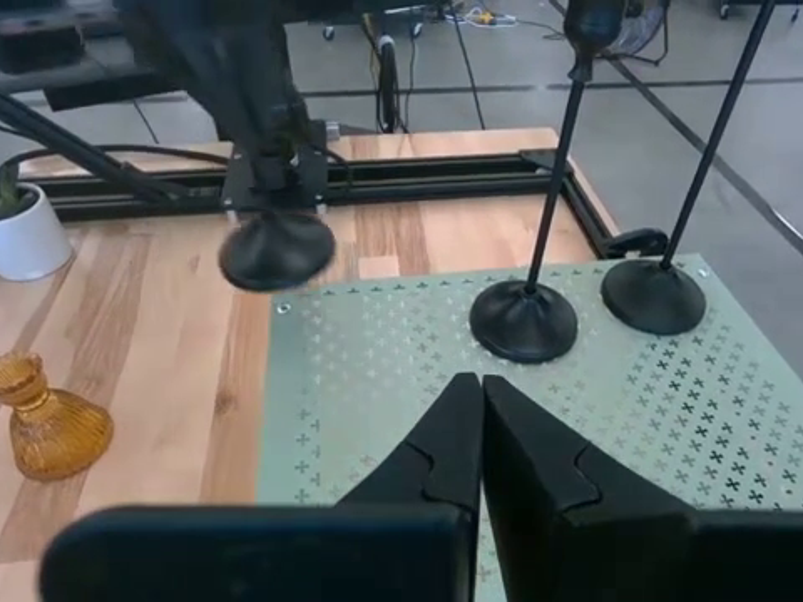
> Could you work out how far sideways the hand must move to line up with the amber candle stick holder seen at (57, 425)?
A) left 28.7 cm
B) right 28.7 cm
A)
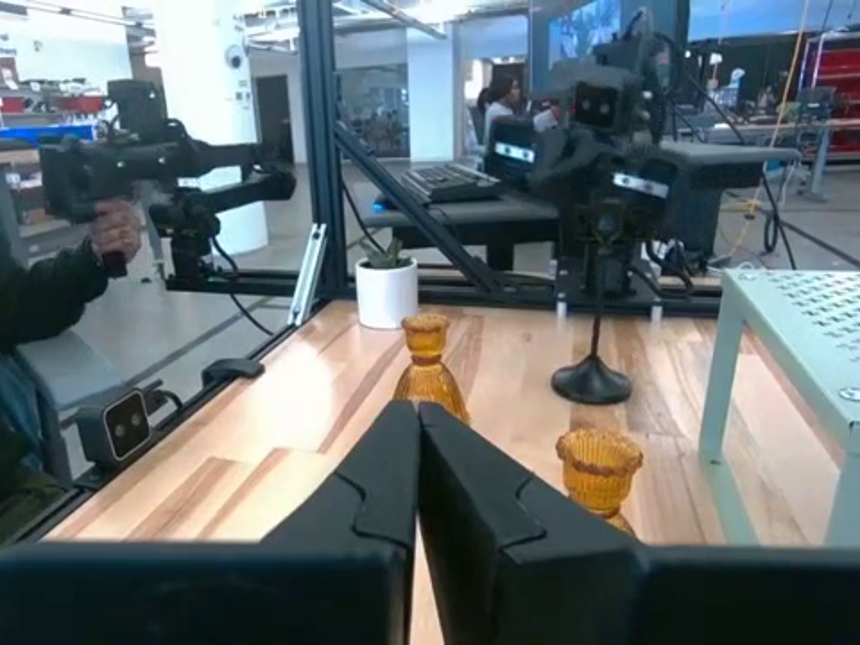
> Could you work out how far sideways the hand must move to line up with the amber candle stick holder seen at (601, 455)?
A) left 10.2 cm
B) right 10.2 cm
B)
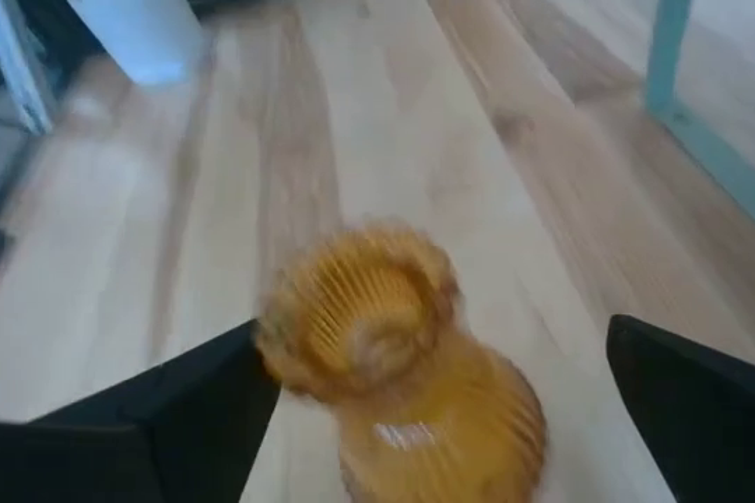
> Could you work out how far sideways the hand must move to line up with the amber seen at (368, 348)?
left 1.9 cm
